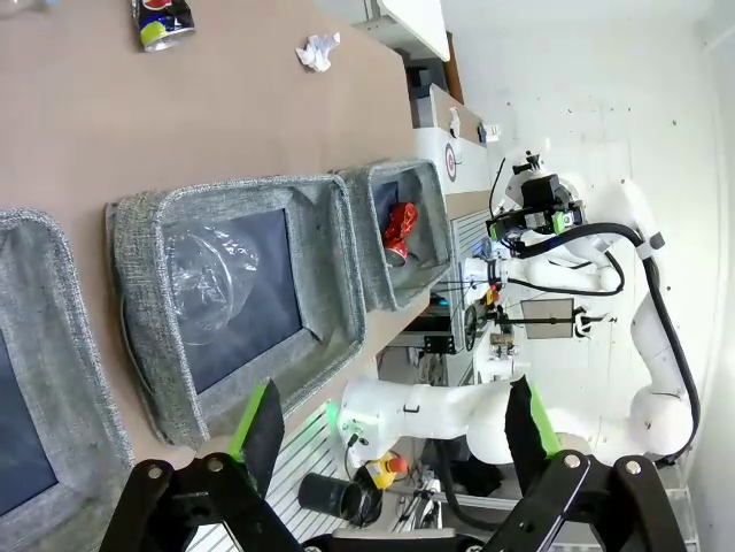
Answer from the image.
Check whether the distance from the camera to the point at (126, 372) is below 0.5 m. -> yep
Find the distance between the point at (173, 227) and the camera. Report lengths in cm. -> ~34.5 cm
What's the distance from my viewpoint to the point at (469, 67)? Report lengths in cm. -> ~332.1 cm
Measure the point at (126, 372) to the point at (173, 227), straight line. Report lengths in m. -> ~0.135 m
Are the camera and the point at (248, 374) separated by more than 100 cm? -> nope
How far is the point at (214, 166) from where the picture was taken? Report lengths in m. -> ~0.401 m
